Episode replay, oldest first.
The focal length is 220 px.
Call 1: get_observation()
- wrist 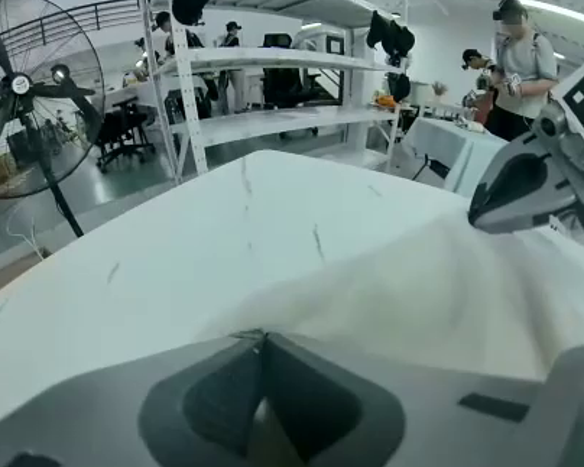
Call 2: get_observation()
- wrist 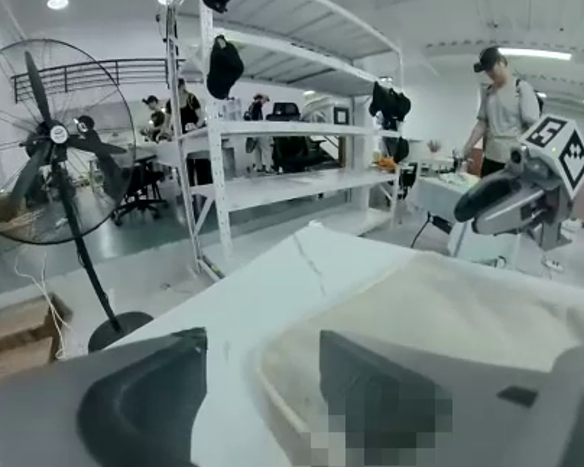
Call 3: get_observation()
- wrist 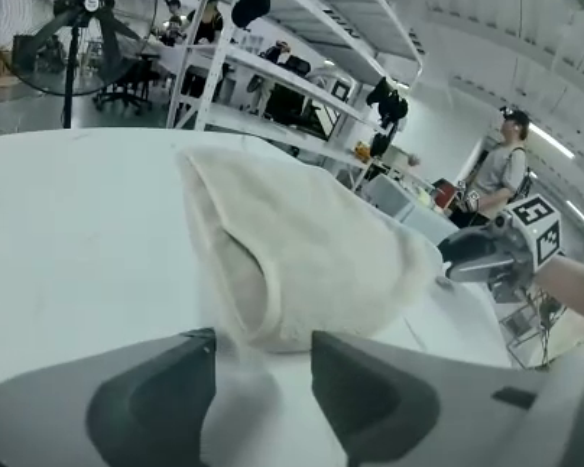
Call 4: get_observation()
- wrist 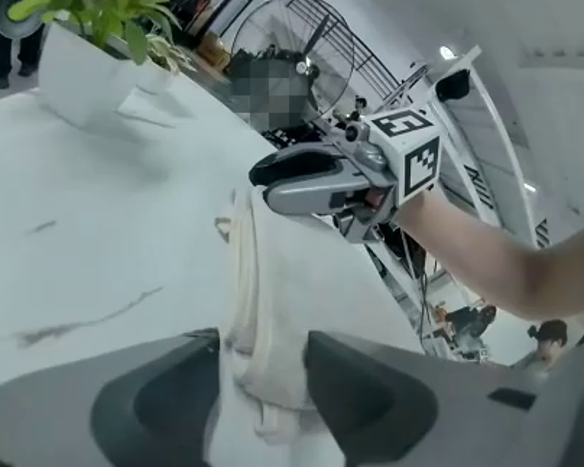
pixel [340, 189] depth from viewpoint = 201 millimeters
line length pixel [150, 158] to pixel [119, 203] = 73 millimeters
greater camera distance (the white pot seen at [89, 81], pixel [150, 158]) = pixel [150, 158]
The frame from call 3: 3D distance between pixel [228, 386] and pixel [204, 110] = 1178 millimeters
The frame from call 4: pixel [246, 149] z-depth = 393 millimeters
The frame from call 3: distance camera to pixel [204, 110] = 953 millimeters
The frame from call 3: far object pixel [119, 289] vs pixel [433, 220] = pixel [433, 220]
